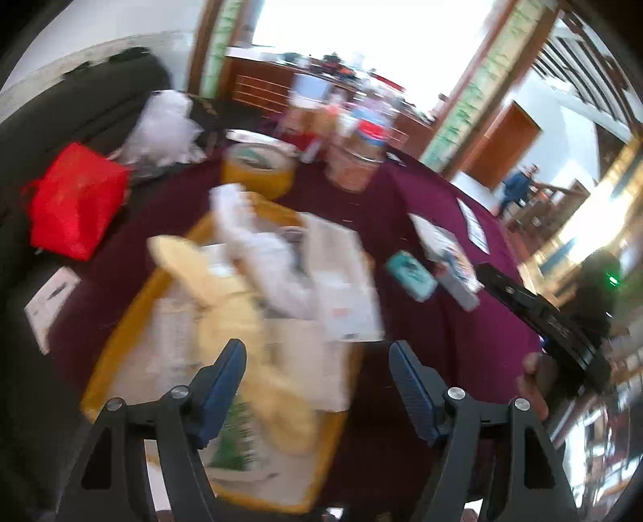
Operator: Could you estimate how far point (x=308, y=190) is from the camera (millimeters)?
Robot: Roughly 416 millimeters from the viewpoint.
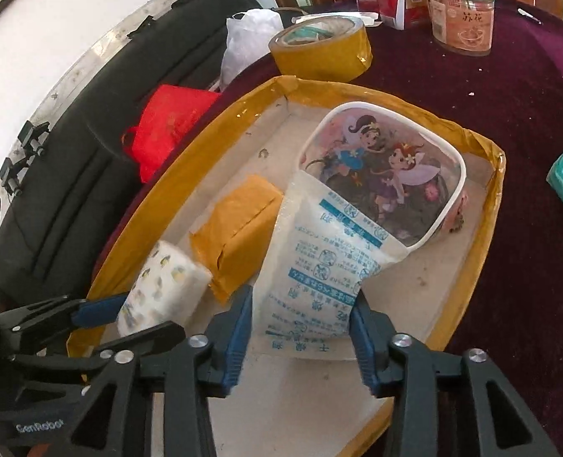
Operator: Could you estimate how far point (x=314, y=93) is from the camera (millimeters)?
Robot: Roughly 177 millimeters from the viewpoint.
